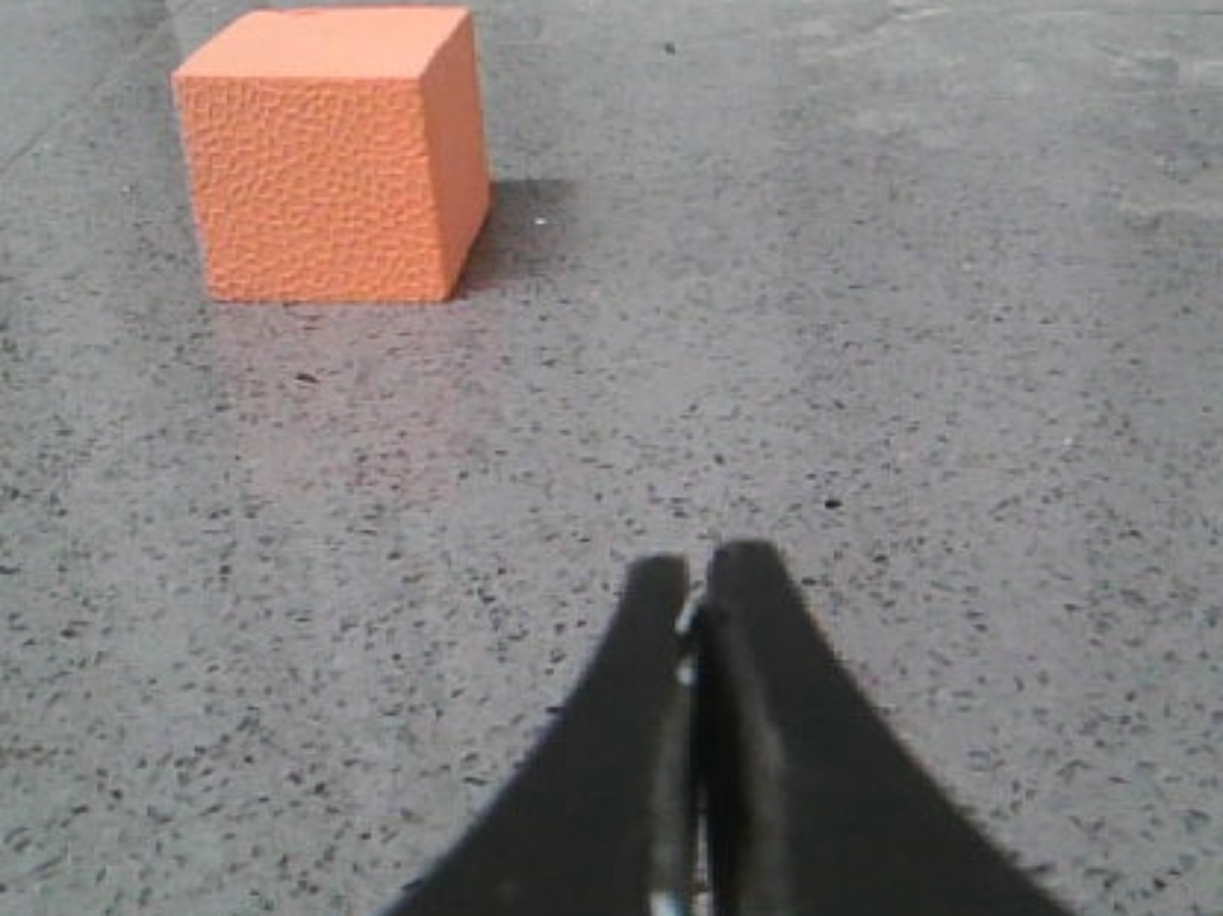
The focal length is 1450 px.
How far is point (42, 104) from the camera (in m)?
0.505
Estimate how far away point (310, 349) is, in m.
0.342
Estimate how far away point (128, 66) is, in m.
0.543
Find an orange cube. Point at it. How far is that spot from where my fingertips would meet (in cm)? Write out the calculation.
Where the fingertips would meet: pixel (735, 661), depth: about 11.7 cm
Orange cube: pixel (331, 119), depth: about 34.3 cm
Forward = object depth - fingertip depth = 34.3 - 11.7 = 22.6 cm
Right of the fingertips: about -9.0 cm
Down from the fingertips: about -6.6 cm
Straight-line distance = sqrt(forward^2 + right^2 + down^2) = sqrt(22.6^2 + (-9.0)^2 + (-6.6)^2) = 25.2 cm
